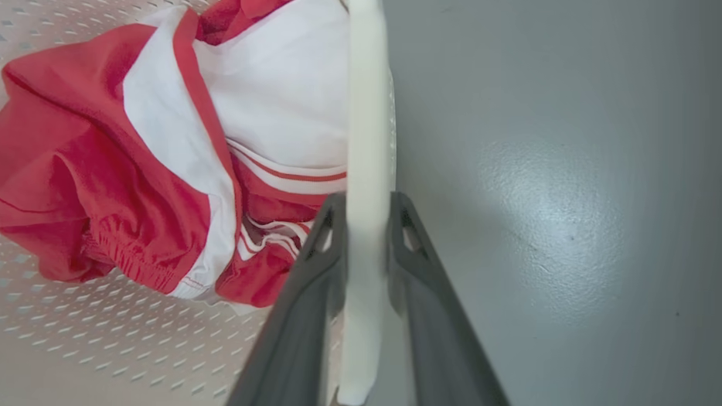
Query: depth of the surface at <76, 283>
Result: around 249mm
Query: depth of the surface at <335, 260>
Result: around 82mm
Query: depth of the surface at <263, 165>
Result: around 199mm
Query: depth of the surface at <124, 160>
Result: around 207mm
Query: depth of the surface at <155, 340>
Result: around 225mm
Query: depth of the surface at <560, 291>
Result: around 221mm
